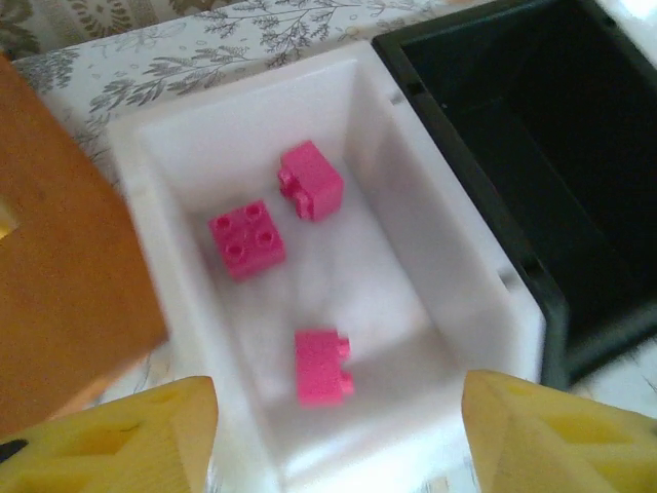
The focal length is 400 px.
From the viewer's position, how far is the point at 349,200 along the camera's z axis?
0.784 feet

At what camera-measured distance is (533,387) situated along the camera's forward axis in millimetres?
80

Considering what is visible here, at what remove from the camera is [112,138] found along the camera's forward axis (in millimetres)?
158

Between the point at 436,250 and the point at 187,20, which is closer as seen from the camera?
the point at 436,250

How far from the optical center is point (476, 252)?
0.151 metres

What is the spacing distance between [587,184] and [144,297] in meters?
0.255

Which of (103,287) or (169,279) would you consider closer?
(169,279)

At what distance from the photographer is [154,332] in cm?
19.2

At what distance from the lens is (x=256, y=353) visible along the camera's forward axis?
206 mm

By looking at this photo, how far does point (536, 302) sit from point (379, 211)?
10.5 centimetres

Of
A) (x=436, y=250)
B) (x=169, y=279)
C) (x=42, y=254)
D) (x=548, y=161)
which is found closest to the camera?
(x=169, y=279)

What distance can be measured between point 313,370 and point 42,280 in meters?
0.143

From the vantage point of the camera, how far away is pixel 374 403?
0.201 m

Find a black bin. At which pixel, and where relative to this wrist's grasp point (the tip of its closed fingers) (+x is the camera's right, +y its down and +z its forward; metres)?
(513,123), offset (0.118, -0.116, 0.169)

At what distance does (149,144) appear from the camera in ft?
0.542

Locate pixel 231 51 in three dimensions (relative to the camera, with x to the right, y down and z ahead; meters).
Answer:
(-0.070, -0.136, 0.277)

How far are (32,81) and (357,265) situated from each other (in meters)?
0.244

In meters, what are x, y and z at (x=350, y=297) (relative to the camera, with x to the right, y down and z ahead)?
(0.010, 0.027, 0.219)

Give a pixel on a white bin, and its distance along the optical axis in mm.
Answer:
(441, 267), 182 mm
